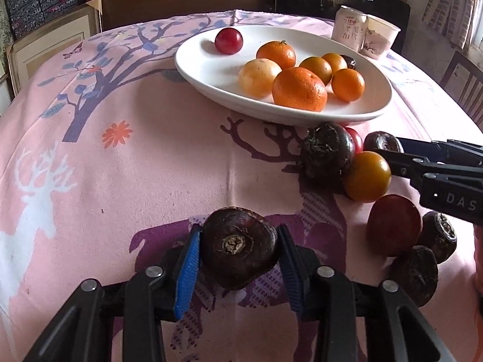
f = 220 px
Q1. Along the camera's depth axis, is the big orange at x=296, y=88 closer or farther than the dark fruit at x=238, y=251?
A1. farther

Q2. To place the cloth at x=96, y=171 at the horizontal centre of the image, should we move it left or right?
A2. right

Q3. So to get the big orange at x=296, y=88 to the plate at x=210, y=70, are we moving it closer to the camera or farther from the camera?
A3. farther

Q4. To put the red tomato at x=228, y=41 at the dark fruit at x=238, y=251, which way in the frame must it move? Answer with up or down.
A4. down

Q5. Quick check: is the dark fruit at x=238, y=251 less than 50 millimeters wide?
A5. yes

